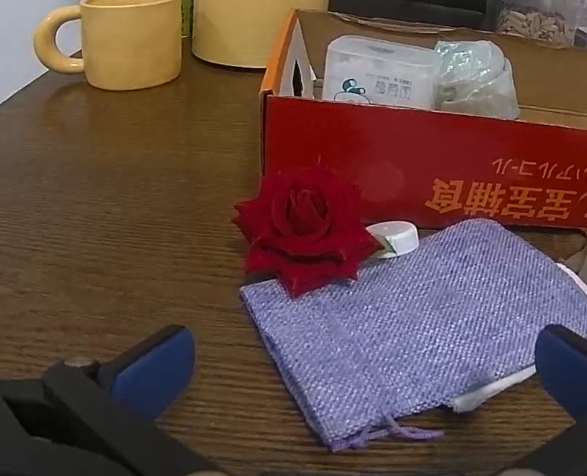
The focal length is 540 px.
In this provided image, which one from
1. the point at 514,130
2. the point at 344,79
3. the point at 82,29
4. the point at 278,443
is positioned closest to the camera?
the point at 278,443

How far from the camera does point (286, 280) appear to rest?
22.0 centimetres

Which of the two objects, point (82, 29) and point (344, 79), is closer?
point (344, 79)

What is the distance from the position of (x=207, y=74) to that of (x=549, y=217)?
0.34 metres

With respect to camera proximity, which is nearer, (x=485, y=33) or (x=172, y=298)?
(x=172, y=298)

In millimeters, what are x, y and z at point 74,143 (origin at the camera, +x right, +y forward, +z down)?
(-158, 358, -64)

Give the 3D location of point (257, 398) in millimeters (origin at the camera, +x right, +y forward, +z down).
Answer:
(-14, 193, 59)

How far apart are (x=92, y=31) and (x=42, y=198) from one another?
7.67 inches

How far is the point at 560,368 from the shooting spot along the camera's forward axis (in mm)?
116

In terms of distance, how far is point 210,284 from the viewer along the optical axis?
244 millimetres

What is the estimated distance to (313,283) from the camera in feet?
0.73

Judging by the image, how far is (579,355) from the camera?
0.11 m

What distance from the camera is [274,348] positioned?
0.20m

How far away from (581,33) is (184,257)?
594 mm

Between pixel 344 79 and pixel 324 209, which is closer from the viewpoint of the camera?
pixel 324 209

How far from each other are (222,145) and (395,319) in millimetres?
202

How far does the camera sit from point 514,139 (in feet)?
0.81

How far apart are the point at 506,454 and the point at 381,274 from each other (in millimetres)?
99

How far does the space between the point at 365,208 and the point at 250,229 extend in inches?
2.90

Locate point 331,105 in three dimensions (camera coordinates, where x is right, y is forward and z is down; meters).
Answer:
(0.017, 0.243, -0.061)

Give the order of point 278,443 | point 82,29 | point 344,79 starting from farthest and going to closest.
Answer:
point 82,29 > point 344,79 > point 278,443

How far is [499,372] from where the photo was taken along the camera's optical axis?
18.5 centimetres

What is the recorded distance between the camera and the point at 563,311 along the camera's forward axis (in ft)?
0.69
